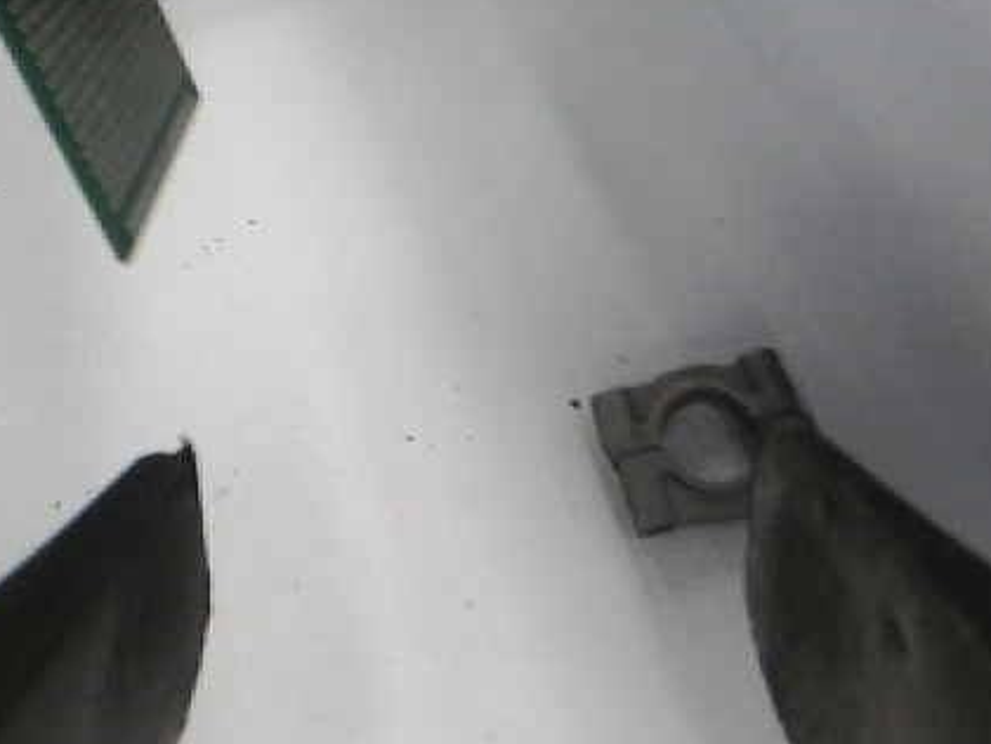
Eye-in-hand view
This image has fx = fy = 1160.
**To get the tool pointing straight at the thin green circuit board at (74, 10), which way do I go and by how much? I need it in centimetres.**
5.5 centimetres left, 4.0 centimetres up

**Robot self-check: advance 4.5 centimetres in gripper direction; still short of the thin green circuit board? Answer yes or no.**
yes

